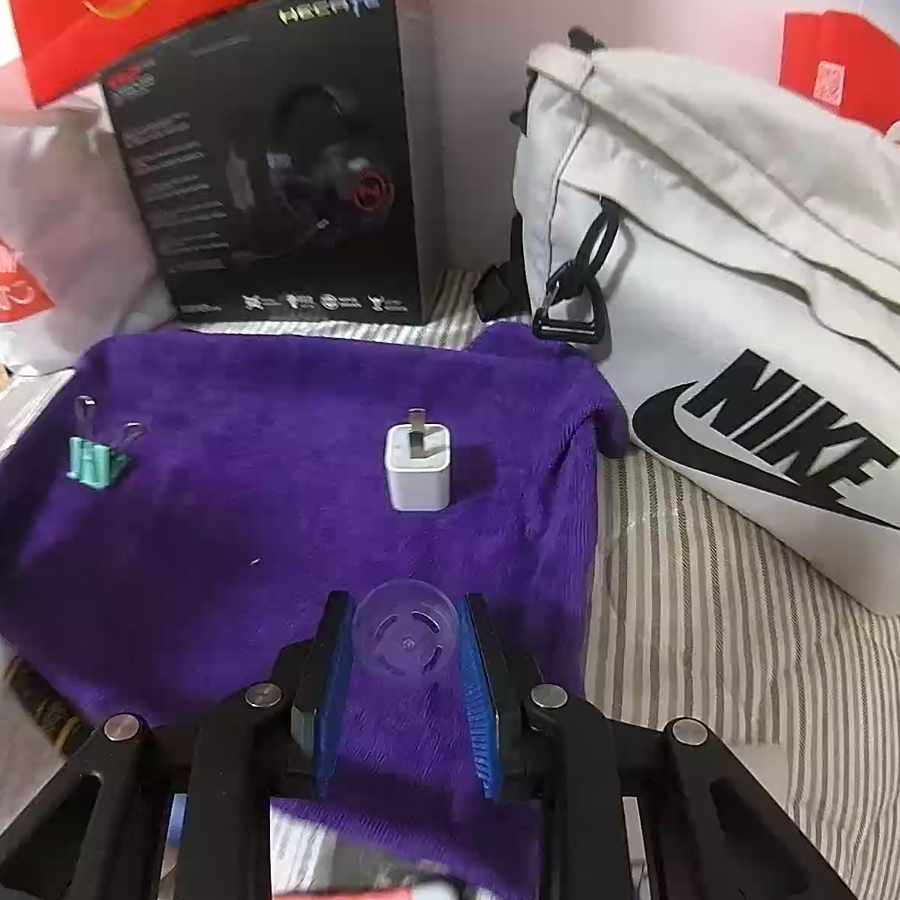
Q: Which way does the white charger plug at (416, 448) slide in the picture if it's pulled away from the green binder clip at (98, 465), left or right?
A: Right
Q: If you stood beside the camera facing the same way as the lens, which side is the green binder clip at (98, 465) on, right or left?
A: Left
